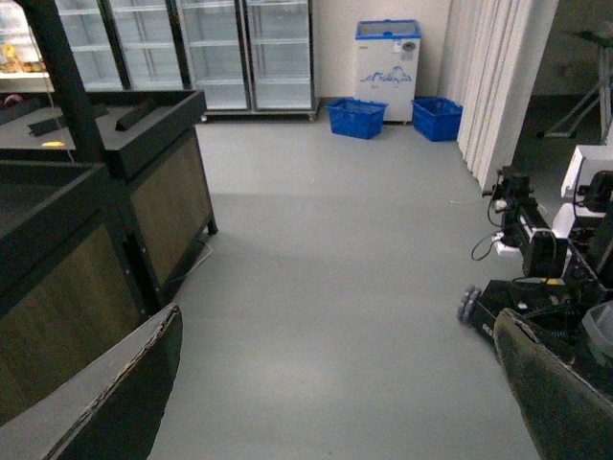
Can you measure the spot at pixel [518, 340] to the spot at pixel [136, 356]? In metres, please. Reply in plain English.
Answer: 0.086 meters
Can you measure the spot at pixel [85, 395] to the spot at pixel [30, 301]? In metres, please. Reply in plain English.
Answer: 0.969 meters
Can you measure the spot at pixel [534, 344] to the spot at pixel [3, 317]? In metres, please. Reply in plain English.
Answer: 0.985 meters
